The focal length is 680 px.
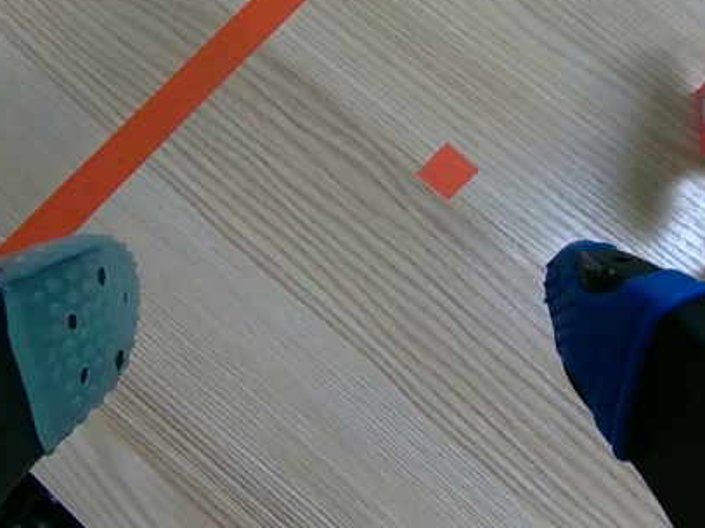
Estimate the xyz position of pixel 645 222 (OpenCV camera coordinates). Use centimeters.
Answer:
(13.3, -1.9, 29.9)

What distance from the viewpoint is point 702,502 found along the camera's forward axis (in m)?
0.087

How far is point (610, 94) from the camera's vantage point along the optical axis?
0.312 meters

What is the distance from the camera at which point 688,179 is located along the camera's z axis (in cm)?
30.2

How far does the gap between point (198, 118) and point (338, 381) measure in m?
0.137

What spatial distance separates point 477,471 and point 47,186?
0.227 m

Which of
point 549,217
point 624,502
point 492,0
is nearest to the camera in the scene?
point 624,502

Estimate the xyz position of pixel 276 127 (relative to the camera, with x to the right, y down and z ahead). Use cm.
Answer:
(-3.5, -6.3, 31.6)

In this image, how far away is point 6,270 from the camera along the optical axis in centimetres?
9.8

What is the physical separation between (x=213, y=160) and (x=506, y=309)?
0.485ft

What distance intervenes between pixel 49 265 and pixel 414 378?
206 mm

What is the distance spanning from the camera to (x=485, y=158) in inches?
12.13

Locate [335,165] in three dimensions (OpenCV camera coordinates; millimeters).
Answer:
(-7, -45, 311)

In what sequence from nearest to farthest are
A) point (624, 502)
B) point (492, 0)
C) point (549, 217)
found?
1. point (624, 502)
2. point (549, 217)
3. point (492, 0)

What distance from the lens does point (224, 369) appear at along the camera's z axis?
294mm

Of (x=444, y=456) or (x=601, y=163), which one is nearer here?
(x=444, y=456)

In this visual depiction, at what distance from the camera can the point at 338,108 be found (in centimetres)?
31.6

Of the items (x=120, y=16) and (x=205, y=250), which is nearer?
(x=205, y=250)

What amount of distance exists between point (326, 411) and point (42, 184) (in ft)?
0.538

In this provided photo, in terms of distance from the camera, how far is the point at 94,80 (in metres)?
0.324

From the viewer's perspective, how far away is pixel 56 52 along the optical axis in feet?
1.076

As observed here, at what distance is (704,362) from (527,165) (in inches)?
9.18

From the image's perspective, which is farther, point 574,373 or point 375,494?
point 375,494
